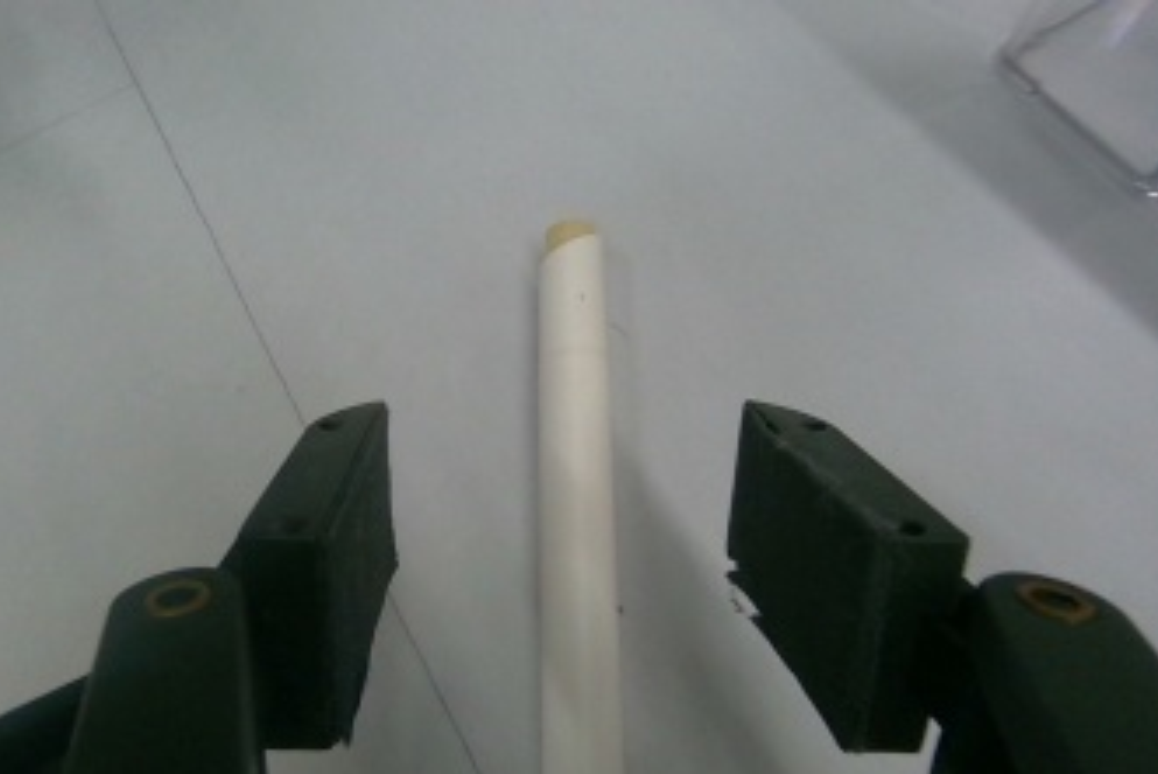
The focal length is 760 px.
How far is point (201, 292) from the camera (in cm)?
16.4
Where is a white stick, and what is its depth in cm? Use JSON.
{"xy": [579, 527], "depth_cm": 12.6}
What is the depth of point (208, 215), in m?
0.172
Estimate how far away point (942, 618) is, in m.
0.069
